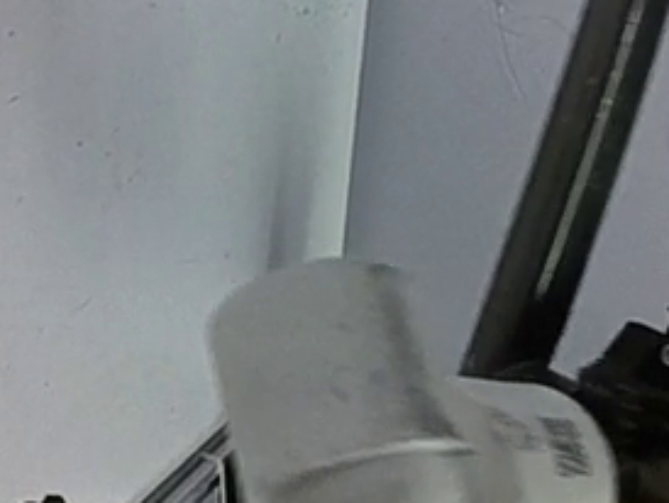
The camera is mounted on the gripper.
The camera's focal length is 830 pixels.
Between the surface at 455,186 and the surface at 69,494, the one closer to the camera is the surface at 69,494.
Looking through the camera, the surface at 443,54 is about 712 mm away.
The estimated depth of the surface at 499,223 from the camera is 738 mm.
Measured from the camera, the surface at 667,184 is 674 mm away.
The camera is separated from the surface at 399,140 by 749 mm.
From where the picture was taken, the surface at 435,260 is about 769 mm away.
